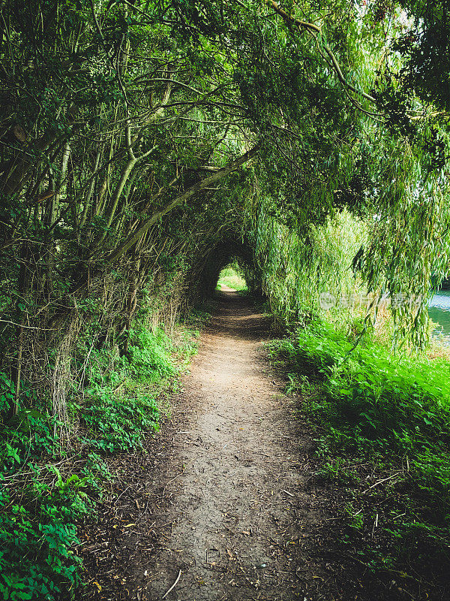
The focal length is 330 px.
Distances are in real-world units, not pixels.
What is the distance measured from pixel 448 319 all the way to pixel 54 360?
14.2m

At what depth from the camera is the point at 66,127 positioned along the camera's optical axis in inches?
86.4

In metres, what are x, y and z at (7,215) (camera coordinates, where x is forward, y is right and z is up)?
(2.40, -1.57, 0.62)

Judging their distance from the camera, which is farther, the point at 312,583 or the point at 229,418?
the point at 229,418

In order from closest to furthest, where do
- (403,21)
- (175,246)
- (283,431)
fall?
(403,21)
(283,431)
(175,246)

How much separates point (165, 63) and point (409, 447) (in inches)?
170

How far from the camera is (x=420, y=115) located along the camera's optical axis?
2484 millimetres

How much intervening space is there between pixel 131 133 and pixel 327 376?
174 inches

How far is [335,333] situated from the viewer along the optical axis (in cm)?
680

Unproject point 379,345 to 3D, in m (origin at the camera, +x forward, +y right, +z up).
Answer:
(6.12, 2.85, -0.84)

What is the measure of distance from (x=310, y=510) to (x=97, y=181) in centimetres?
398

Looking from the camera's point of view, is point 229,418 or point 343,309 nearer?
point 229,418

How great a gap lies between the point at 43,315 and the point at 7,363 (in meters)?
0.49

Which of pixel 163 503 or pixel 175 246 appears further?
pixel 175 246

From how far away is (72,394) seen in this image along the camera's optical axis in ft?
11.9

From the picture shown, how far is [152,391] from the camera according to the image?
4.89 meters

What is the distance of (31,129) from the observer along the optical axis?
7.51ft

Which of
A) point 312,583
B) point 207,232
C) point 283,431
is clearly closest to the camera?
point 312,583

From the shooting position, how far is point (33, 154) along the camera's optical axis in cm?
240

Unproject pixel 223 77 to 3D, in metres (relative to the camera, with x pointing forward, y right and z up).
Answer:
(3.38, -0.01, 2.27)

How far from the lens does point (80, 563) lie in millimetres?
2162

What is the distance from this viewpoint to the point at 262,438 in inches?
161

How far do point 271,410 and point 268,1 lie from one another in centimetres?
454
